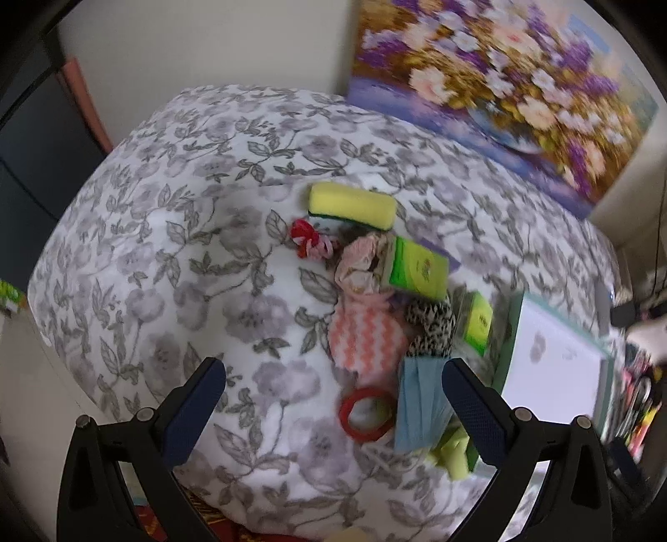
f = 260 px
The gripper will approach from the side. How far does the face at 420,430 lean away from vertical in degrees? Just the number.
87
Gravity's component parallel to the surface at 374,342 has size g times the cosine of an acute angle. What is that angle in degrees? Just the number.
71
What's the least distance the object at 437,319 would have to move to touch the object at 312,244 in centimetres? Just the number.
9.6
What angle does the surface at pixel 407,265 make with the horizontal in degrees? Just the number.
17
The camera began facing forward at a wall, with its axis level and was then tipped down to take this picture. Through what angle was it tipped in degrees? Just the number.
66
